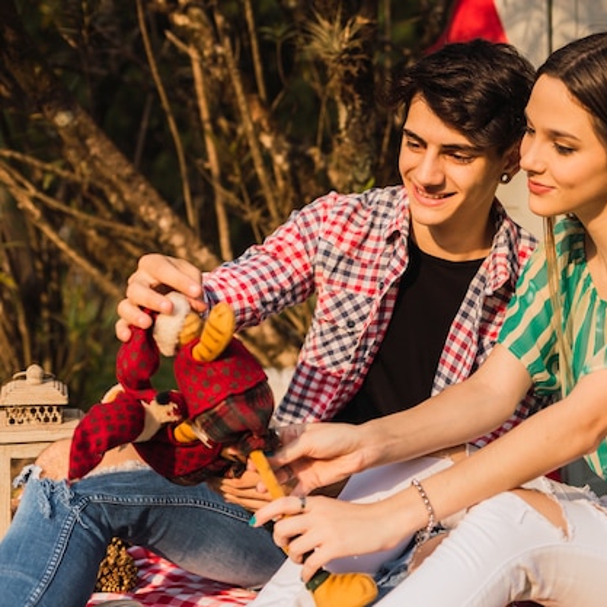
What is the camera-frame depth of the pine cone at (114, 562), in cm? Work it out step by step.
Edge pixels: (116, 538), (116, 593)
Real size across the line of sight: about 12.0 cm
Size in the image = 593 - 538 = 55 px
Focal length: about 1360 px
Depth = focal length * real size / size in the image = 1360 * 12.0 / 55 = 296.7 cm
